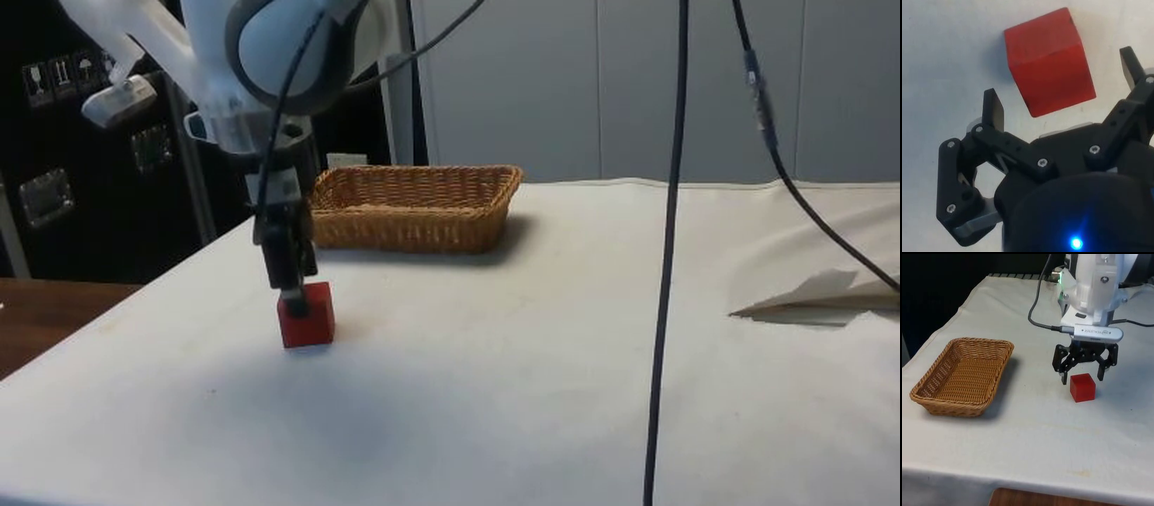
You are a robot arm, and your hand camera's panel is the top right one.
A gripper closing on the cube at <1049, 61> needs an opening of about 4.8 cm.
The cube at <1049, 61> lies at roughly 23.1 cm from the camera.
